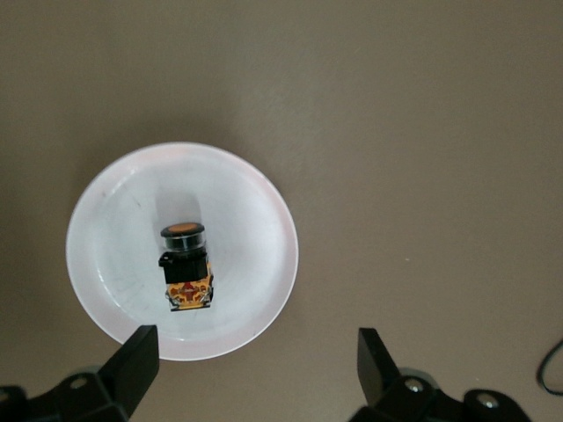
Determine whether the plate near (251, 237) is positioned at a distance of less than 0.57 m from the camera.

Yes

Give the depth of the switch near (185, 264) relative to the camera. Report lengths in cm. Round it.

Roughly 27 cm

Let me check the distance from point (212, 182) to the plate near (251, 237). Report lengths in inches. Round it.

Roughly 2 in

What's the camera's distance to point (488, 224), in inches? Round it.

Roughly 13 in

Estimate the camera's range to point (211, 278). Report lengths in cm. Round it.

Roughly 29 cm

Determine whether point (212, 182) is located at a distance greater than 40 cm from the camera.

No

